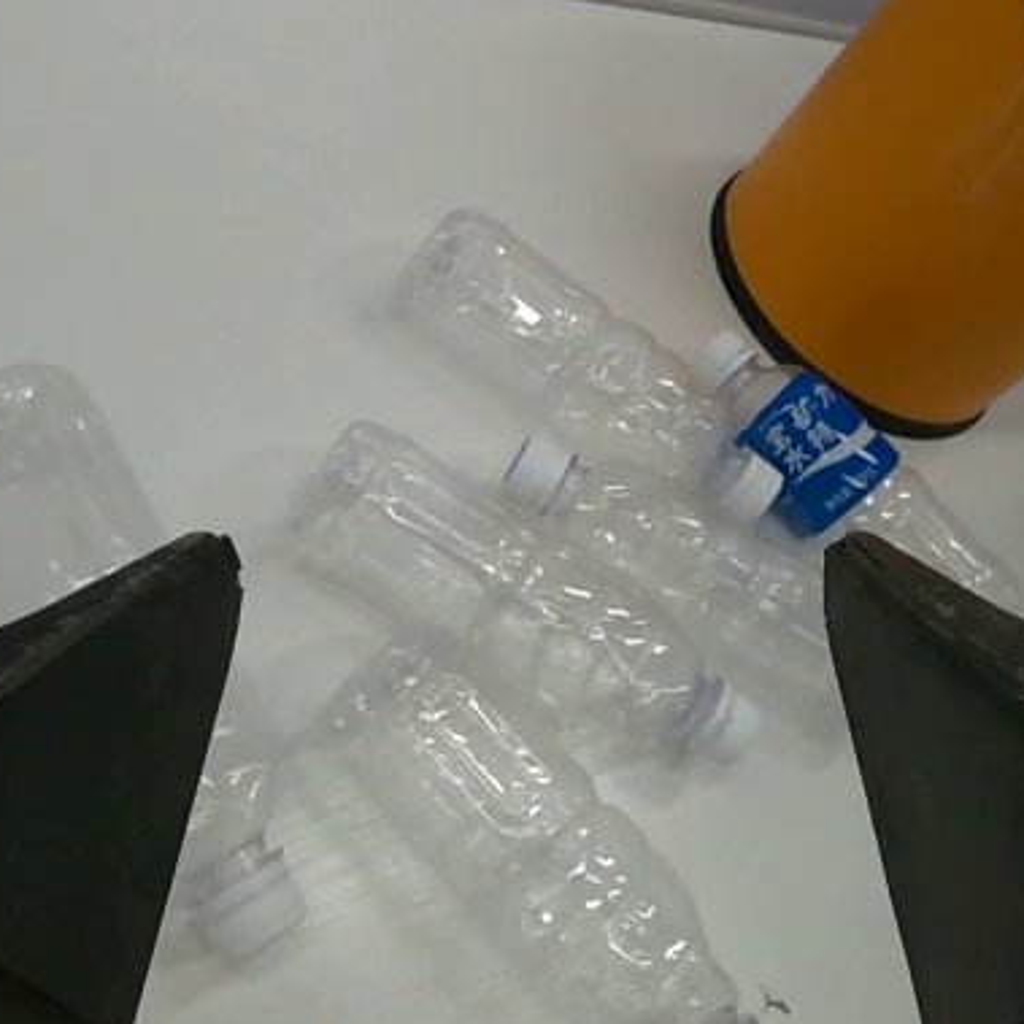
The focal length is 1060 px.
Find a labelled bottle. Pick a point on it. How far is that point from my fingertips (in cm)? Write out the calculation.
Where the fingertips would meet: pixel (530, 538), depth ≈ 14.9 cm
Labelled bottle: pixel (393, 528), depth ≈ 41.2 cm
Forward = object depth - fingertip depth = 41.2 - 14.9 = 26.3 cm
Right of the fingertips ≈ -6.4 cm
Down from the fingertips ≈ 2.5 cm
Distance = sqrt(forward^2 + right^2 + down^2) = sqrt(26.3^2 + (-6.4)^2 + 2.5^2) = 27.2 cm
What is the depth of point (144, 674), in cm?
11.5
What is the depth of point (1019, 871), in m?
0.083
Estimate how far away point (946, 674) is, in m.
0.098
